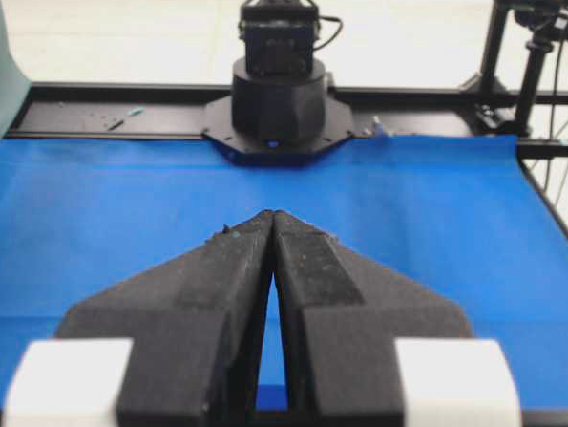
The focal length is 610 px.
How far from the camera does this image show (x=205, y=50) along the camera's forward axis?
3.488 m

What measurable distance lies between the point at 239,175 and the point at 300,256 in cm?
62.8

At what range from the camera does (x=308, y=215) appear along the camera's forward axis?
2.211 ft

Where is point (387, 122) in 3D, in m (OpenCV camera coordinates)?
(0.150, -0.132, 0.889)

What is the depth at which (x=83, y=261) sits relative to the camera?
1.958ft

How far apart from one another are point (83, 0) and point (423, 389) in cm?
473.5

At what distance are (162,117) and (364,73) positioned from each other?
2427 millimetres

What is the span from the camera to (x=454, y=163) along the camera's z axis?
0.782 metres

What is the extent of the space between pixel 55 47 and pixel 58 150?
119.22 inches

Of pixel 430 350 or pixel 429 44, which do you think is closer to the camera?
pixel 430 350

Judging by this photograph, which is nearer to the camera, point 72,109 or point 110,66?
point 72,109

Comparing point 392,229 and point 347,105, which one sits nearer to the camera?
point 392,229

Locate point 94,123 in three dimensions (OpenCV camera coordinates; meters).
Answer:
(-0.271, -0.129, 0.863)

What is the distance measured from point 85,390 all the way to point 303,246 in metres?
0.065

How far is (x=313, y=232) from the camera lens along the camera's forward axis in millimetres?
140

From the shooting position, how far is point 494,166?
0.779 m

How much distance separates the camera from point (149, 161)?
0.764 meters

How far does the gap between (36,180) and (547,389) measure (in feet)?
1.926

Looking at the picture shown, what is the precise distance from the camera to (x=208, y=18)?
3989 millimetres

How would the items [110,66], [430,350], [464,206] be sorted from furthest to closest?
[110,66] → [464,206] → [430,350]

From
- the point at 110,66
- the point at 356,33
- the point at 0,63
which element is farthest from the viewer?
the point at 356,33

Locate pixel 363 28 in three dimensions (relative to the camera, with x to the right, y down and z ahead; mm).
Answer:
(493, -1154, 3781)

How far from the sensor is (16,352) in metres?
0.494
